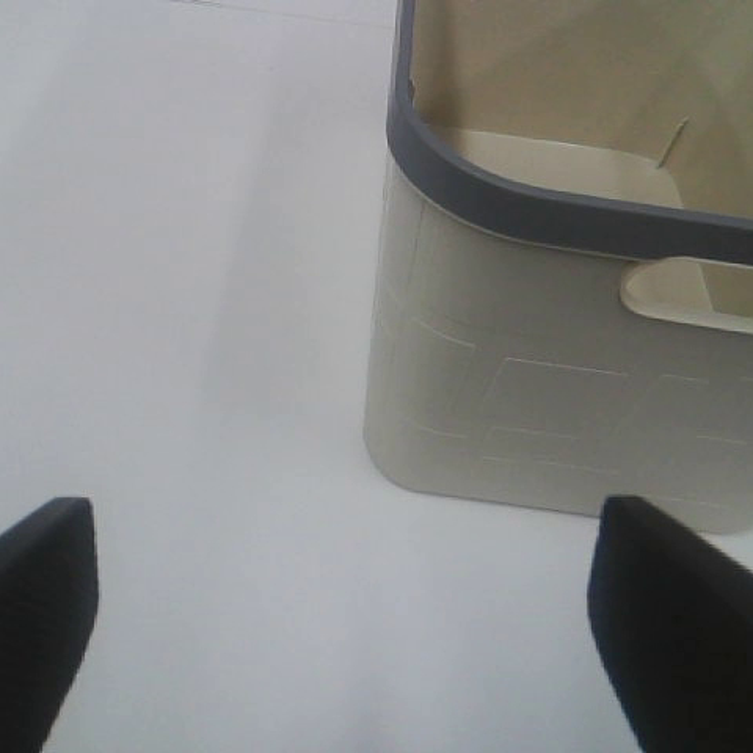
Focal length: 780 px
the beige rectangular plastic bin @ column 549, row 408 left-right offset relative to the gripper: right by 86 mm
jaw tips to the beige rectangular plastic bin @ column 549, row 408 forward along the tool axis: 183 mm
